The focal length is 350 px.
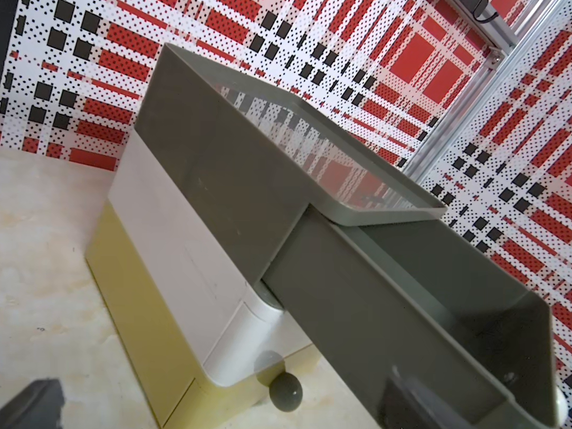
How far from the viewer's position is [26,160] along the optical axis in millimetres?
390

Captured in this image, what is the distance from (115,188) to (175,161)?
0.087 m

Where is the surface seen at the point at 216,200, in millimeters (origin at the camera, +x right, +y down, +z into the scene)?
(-48, -9, 230)

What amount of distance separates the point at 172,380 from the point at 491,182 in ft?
2.471

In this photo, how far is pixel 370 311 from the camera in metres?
0.180

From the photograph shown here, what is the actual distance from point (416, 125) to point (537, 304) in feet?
1.891

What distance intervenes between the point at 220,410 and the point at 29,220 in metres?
0.258

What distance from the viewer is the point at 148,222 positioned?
27.2 centimetres

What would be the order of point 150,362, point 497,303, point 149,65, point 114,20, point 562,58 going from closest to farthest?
point 150,362, point 497,303, point 114,20, point 149,65, point 562,58

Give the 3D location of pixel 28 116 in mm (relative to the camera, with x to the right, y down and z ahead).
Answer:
(-342, -121, 413)

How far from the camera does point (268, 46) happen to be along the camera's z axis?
538 mm

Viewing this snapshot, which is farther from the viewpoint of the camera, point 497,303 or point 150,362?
point 497,303

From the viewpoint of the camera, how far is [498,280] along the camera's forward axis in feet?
1.075

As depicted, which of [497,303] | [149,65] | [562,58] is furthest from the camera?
[562,58]

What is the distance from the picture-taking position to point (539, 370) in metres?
0.214

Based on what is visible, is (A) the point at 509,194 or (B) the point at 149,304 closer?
(B) the point at 149,304

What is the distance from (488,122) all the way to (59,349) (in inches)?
33.77

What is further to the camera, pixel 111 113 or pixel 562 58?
pixel 562 58

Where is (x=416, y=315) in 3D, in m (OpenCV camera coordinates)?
(0.053, 0.040, 0.169)

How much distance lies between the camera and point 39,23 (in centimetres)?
36.2

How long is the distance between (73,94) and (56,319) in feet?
0.974

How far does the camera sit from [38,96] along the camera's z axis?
407 mm

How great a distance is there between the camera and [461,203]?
0.840 m
